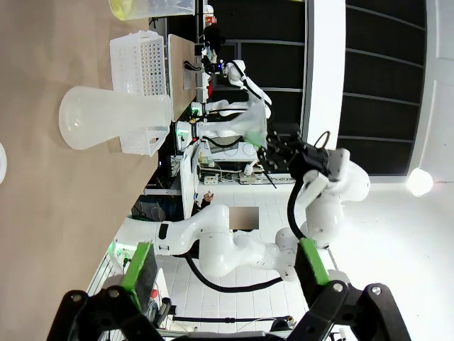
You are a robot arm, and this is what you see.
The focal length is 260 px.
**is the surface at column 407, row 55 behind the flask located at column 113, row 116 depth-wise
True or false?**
true

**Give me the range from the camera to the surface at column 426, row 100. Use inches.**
161.9

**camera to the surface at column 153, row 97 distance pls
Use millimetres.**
342

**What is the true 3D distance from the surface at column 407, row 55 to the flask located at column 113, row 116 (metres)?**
5.551

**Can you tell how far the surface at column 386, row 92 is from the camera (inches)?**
163.2

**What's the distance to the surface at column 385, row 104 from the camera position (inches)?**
167.9

